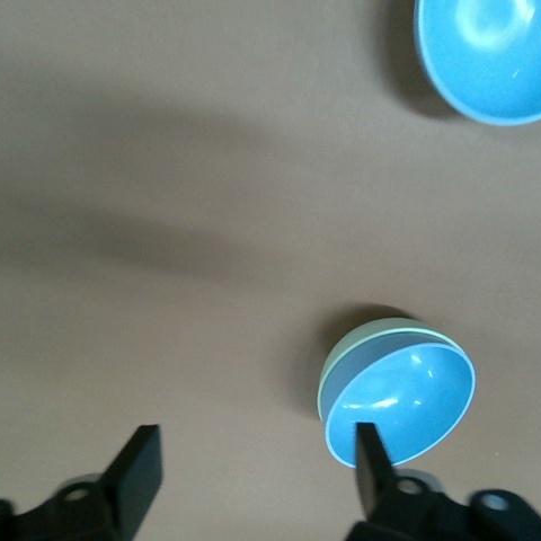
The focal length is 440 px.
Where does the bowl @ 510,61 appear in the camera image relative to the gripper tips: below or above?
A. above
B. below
A
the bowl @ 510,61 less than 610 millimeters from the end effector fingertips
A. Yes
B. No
A
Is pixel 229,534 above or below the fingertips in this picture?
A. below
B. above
A
